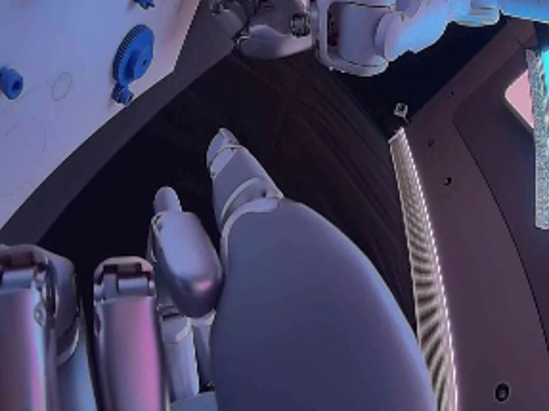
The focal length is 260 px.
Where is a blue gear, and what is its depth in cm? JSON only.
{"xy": [136, 52], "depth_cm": 23.2}
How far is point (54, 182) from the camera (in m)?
0.252
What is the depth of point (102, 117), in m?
0.270
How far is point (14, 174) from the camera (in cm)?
16.7
